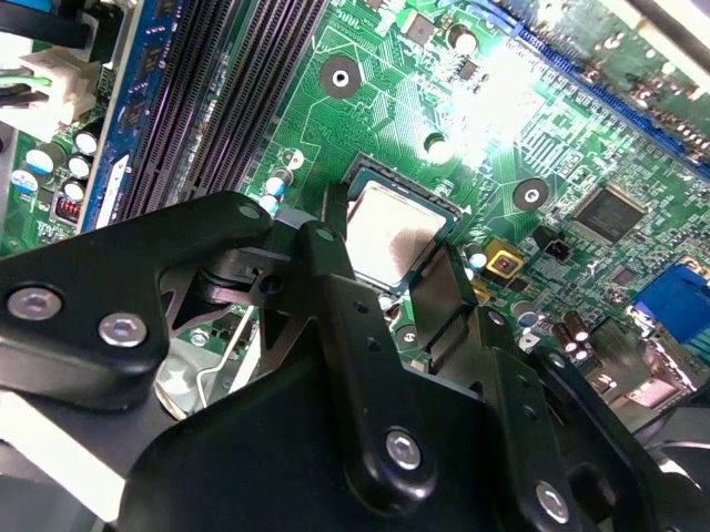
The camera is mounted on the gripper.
The cpu at 394,227 and point 363,67 sit about 0.051 meters from each other.
Relative to the camera, point 242,125 sits at a depth of 0.134 meters.
Along the camera's viewing axis, the cpu at 394,227 is 0.149 meters out.
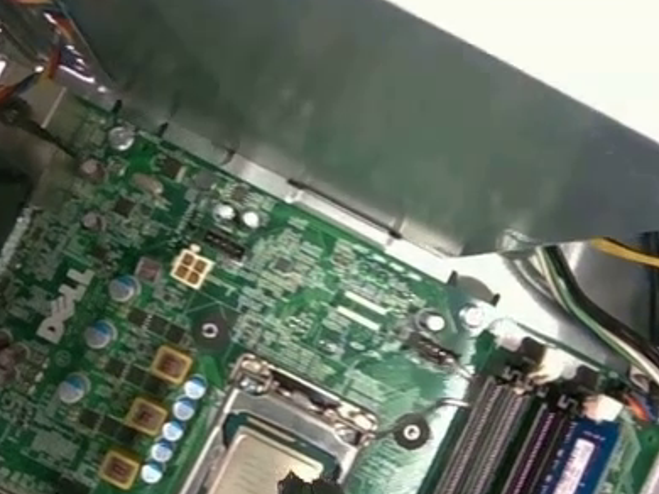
The big grey box at 409,34 and point 92,164 sit about 0.144 meters from each other.
Relative to the camera, the big grey box at 409,34 sits at a depth of 0.094 meters.
Along the camera's viewing axis, point 538,83 is 0.090 meters out.
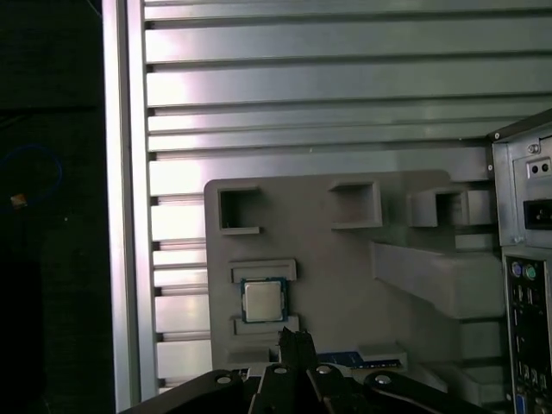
Point 68,334 and point 478,139 sit about 1.282 meters from each other.
Relative to the camera, point 203,248 sits at a depth of 0.301 meters.
Along the camera's viewing axis, the grey moulded tray at 345,276 is 0.296 meters out.
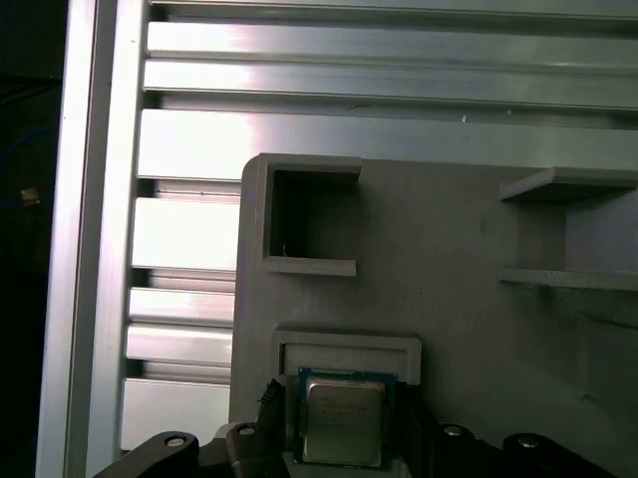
The cpu at 342,424 and point 211,19 sit about 0.182 meters from each other.
Relative to the camera, the cpu at 342,424 sits at a depth of 0.147 meters.
Along the camera's viewing axis, the fixture plate at 450,249 is 0.163 meters out.
